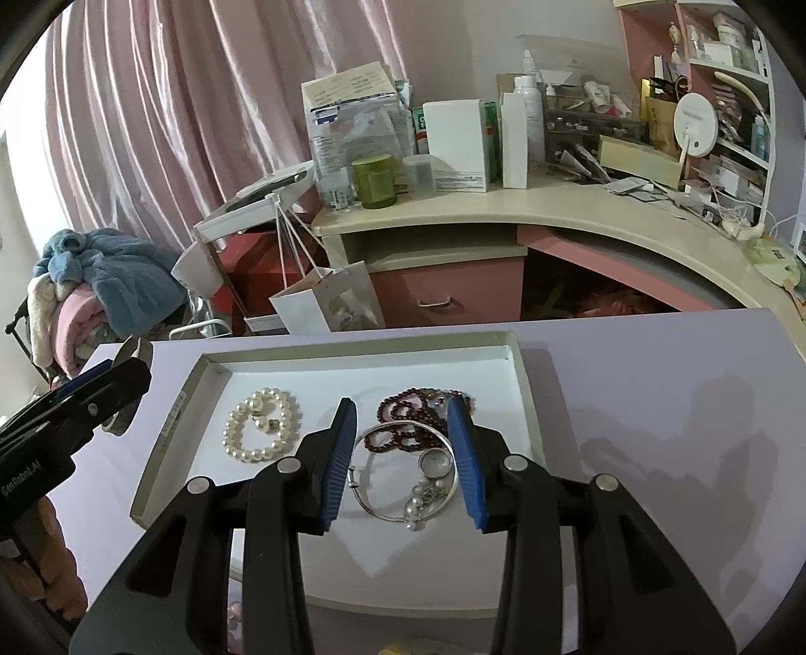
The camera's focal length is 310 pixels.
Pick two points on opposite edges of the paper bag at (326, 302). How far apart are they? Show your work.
Actual span ≈ 20.1 cm
Endpoints: (276, 312), (375, 294)
Apparent span = √((375 - 276)² + (312 - 294)²) = 101 px
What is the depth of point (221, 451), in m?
0.217
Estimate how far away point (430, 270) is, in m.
0.612
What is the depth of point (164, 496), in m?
0.178
